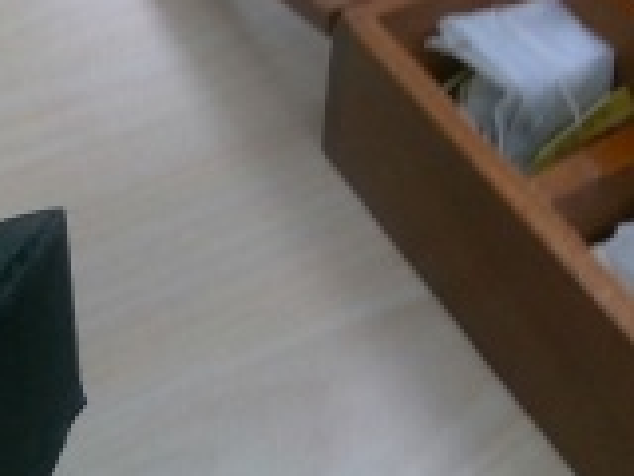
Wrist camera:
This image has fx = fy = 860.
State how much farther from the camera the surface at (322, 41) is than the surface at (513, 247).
92 millimetres
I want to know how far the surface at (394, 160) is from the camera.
206 millimetres
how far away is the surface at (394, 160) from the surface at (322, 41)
78 millimetres
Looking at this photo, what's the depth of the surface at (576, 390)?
178 millimetres
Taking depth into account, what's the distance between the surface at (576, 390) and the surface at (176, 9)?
172 millimetres
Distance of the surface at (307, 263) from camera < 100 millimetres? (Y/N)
N
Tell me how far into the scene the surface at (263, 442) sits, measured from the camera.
193 millimetres
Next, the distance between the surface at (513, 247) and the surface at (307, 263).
62 millimetres
